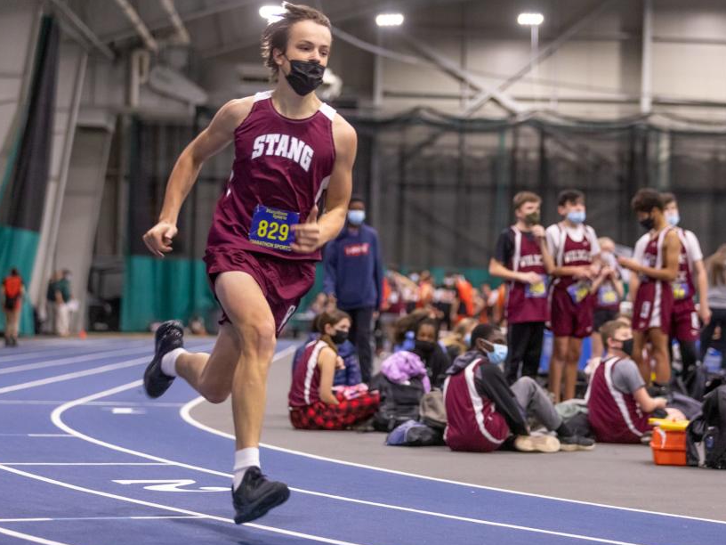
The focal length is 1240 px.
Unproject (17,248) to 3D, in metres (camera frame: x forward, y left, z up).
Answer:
(25.23, 7.00, 0.48)

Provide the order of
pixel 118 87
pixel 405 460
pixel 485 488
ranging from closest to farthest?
pixel 485 488
pixel 405 460
pixel 118 87

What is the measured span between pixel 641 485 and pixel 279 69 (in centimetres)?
293

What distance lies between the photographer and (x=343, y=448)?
8022 millimetres

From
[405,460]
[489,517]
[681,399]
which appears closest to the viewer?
[489,517]

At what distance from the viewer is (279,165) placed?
491cm

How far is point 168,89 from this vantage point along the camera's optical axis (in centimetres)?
3129

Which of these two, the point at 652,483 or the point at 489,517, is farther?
the point at 652,483

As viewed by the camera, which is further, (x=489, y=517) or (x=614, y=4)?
(x=614, y=4)

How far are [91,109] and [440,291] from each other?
11088 millimetres

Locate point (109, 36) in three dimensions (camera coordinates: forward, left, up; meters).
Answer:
(27.37, 5.57, 5.20)

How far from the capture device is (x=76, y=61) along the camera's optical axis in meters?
28.0

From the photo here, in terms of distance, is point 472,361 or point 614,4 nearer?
point 472,361

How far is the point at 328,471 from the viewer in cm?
671

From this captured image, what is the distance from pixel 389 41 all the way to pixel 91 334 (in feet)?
36.3

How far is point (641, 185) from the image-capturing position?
30.8 meters

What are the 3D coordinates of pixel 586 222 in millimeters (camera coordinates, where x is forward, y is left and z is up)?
(31284, -5670, 1274)

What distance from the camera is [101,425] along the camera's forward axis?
9135mm

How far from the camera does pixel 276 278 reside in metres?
4.87

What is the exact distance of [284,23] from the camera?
16.6 feet

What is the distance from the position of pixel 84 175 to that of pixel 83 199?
0.60 metres

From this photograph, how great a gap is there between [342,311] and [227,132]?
19.1ft

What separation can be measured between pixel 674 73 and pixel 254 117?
2959cm
